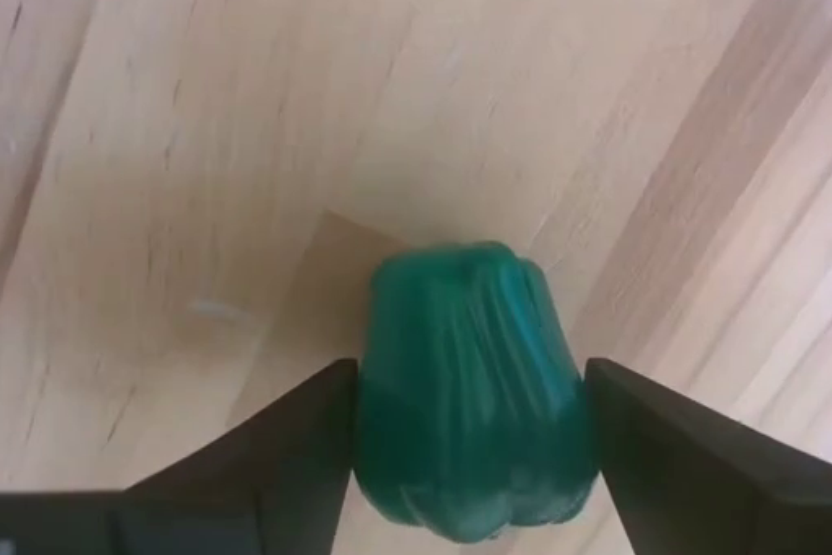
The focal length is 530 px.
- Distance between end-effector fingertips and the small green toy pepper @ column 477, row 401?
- 2.1 cm.
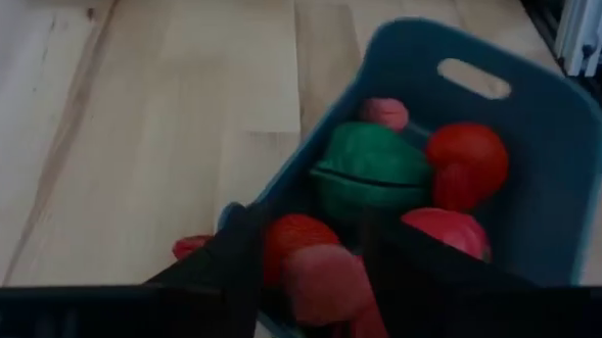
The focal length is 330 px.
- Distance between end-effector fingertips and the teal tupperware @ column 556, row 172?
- 11.4 cm.
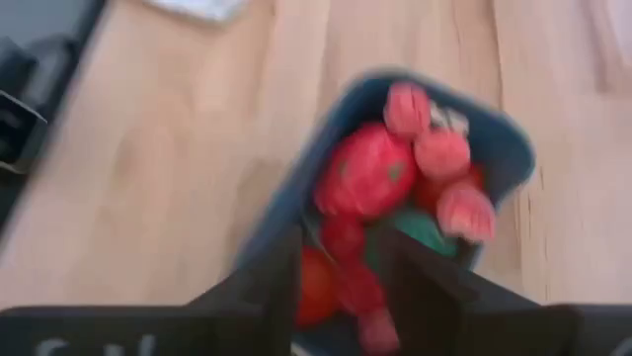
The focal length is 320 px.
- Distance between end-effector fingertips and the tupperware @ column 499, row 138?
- 11.5 cm.
